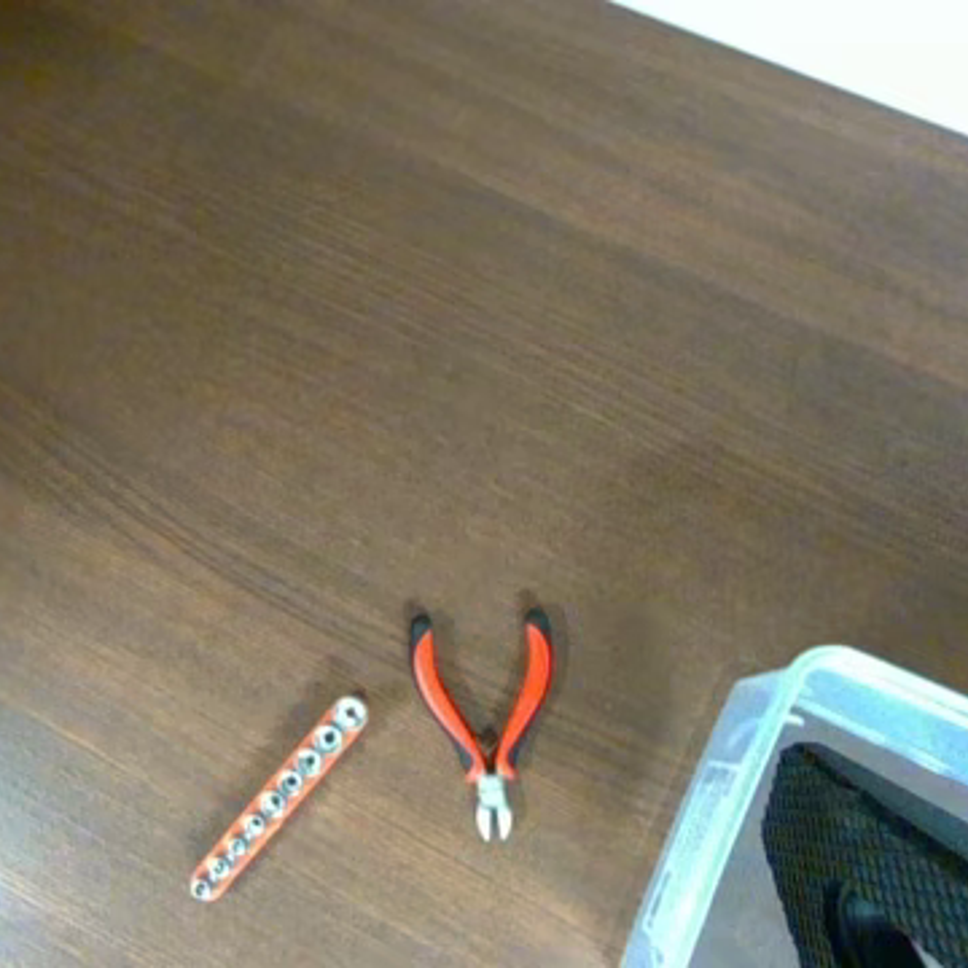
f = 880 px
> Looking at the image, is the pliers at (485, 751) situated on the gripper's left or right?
right
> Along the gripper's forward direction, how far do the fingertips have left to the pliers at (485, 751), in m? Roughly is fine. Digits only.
0.26
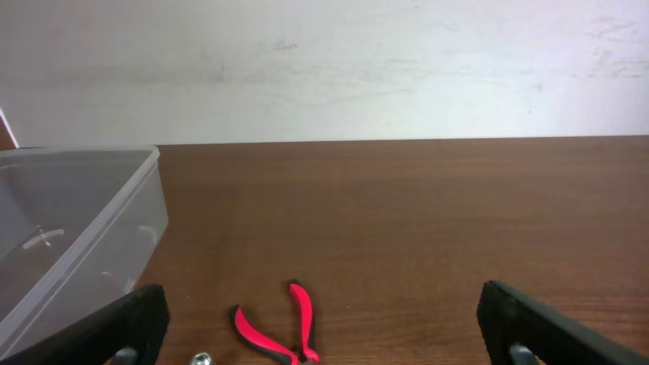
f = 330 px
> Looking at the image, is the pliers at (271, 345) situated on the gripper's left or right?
left
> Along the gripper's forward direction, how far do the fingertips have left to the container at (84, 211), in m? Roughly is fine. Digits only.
0.27
